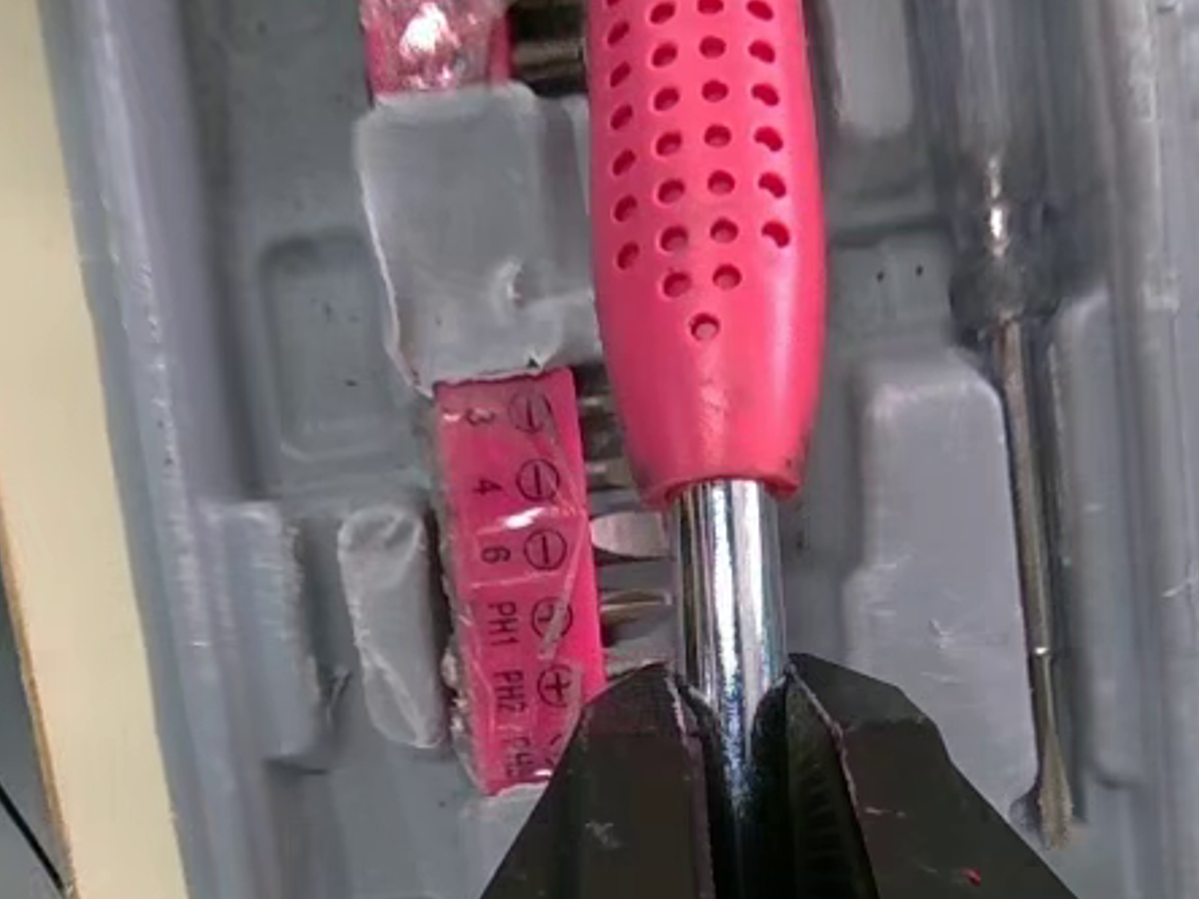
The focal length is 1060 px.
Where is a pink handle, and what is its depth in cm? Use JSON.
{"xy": [708, 236], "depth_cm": 9.8}
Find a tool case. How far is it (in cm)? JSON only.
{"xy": [306, 255], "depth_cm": 12.9}
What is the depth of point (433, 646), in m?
0.12
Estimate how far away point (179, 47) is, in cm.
12.5
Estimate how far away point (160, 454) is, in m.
0.12
